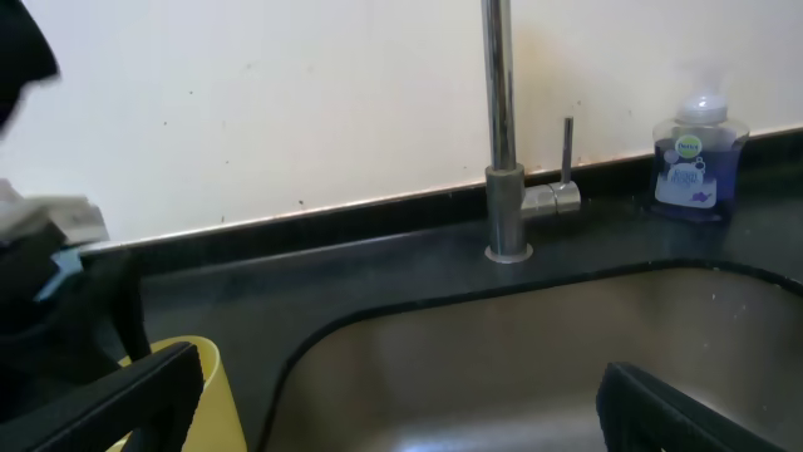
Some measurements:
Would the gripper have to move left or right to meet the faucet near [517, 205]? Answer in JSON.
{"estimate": "right"}
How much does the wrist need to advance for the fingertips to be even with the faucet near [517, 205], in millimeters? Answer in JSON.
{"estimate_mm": 304}
